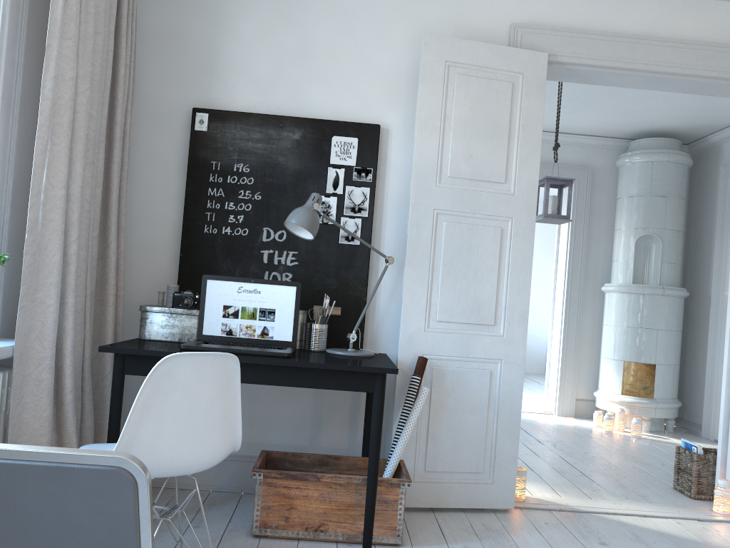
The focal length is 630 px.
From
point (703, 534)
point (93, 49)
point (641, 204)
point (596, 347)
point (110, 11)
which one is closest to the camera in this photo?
point (93, 49)

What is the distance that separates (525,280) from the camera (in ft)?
10.5

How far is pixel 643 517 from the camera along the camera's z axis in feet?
10.8

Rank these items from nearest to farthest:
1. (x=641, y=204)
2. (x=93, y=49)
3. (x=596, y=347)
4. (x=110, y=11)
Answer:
1. (x=93, y=49)
2. (x=110, y=11)
3. (x=641, y=204)
4. (x=596, y=347)

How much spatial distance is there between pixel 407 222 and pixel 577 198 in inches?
149

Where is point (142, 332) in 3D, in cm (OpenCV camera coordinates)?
(-100, 21, 284)

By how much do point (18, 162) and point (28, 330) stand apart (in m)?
0.72

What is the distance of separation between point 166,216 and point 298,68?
1.01 meters

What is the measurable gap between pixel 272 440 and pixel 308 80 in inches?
73.0

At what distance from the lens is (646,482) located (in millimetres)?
4001

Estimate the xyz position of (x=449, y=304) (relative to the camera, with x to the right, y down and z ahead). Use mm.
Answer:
(418, 93, 3129)

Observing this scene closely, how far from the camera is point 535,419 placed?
19.7ft

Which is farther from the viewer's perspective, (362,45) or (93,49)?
(362,45)

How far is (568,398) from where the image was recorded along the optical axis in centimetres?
631

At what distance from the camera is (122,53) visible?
9.57 feet

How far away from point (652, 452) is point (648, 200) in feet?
7.66

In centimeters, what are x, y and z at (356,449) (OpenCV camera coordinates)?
(-5, 84, 324)

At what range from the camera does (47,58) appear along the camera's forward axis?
2.30 meters

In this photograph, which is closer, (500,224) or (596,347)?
(500,224)

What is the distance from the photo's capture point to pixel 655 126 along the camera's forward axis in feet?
19.2

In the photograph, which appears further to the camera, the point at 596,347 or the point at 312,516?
the point at 596,347

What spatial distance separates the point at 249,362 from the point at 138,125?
1.52 metres

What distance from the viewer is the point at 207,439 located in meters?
2.01
